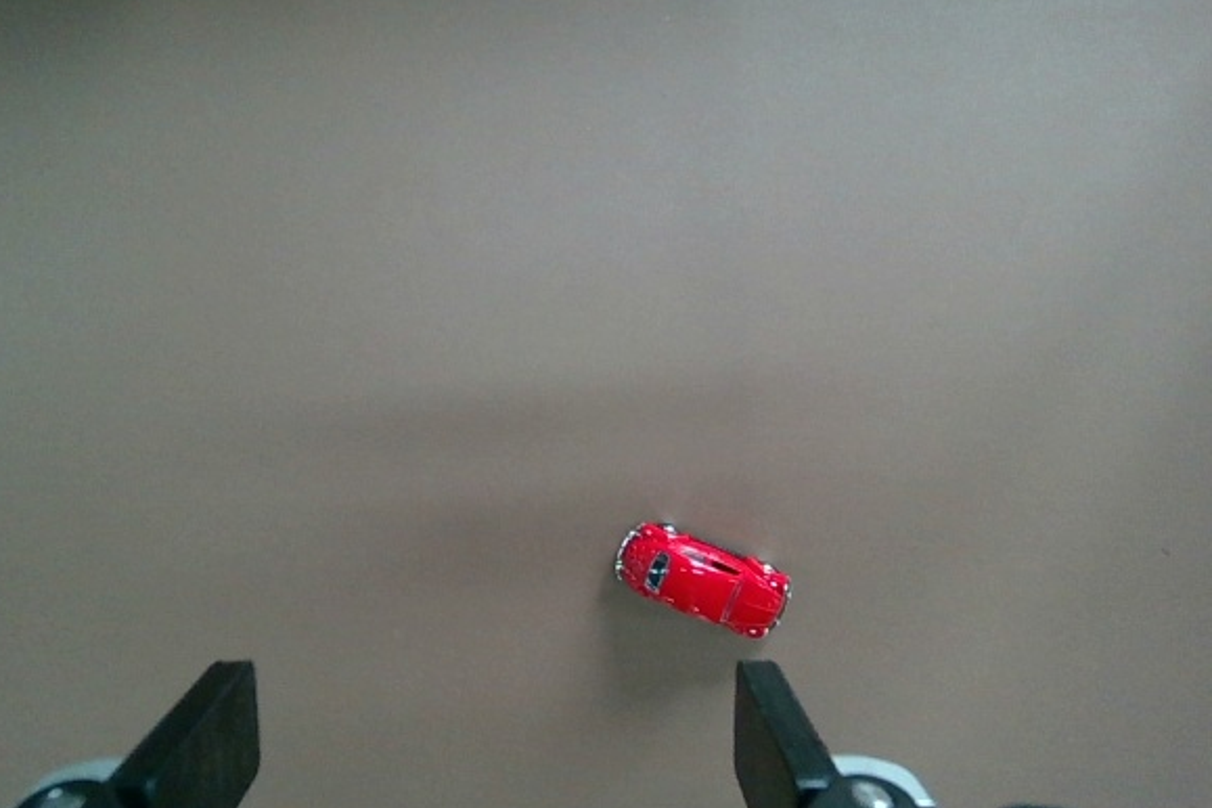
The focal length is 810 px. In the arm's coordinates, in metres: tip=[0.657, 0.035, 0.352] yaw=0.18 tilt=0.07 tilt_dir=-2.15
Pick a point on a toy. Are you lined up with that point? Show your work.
Toy: pixel (704, 578)
Where the gripper would land: (558, 392)
Gap right in the picture ≈ 0.089 m
Gap up in the picture ≈ -0.112 m
Picture right, in the arm's axes = (cos(yaw), sin(yaw)) = (cos(0.18), sin(0.18)) = (0.984, 0.179)
Picture up, in the arm's axes = (-sin(yaw), cos(yaw)) = (-0.179, 0.984)
Move = gap right × picture right + gap up × picture up = 0.089 × (0.984, 0.179) + (-0.112) × (-0.179, 0.984) = (0.108, -0.094) m
New position = tip + move = (0.657, 0.035) + (0.108, -0.094) = (0.765, -0.059) m
Distance to move = √(0.108² + (-0.094)²) = 0.143 m
Lined up (within 0.02 m)? 0.143 ≥ 0.02, so no
